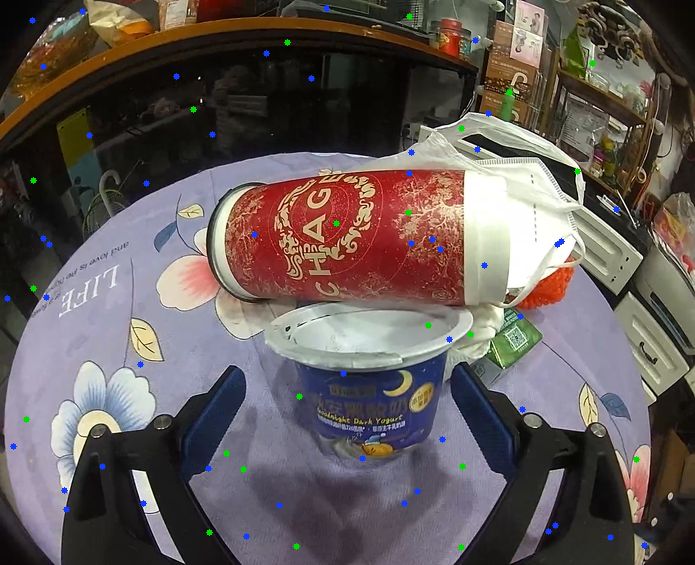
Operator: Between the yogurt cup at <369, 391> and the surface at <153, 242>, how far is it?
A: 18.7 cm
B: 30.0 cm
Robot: B
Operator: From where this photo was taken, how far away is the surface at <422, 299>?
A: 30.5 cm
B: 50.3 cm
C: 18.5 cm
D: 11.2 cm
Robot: D
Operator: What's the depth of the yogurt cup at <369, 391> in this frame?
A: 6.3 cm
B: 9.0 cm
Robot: B
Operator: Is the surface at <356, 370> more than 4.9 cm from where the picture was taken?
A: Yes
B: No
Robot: A
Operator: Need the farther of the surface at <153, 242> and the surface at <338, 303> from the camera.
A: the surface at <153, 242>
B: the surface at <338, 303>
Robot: A
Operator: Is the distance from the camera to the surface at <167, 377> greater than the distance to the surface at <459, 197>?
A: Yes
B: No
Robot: A
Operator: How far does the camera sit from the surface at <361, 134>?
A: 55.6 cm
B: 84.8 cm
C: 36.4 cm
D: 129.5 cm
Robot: D
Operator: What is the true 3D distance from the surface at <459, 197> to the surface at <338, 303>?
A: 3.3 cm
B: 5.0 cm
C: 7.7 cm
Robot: C
